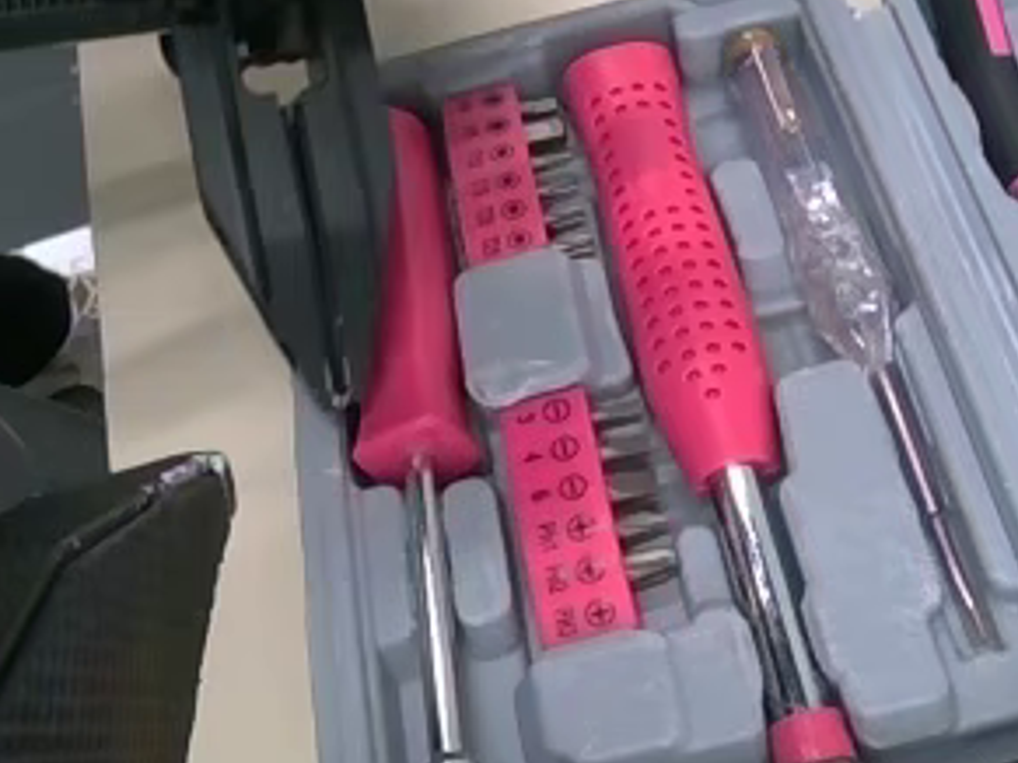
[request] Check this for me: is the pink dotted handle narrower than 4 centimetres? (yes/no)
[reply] Yes
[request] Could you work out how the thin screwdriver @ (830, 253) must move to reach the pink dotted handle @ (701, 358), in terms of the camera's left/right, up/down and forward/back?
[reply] 2.4 centimetres left, 1.9 centimetres down and 1.1 centimetres back
